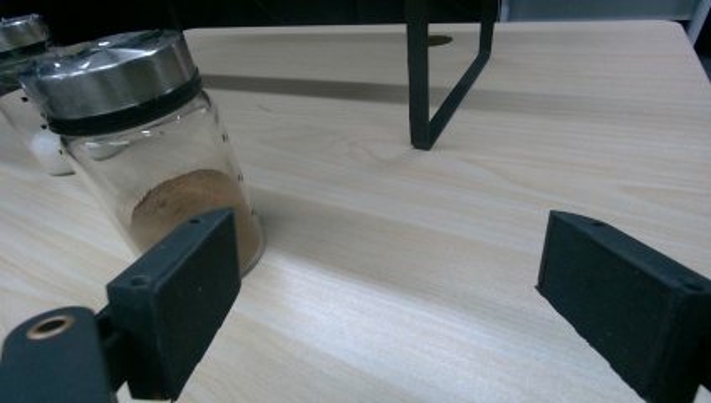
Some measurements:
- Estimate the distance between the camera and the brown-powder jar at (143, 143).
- 0.157 m
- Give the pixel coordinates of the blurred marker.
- not found
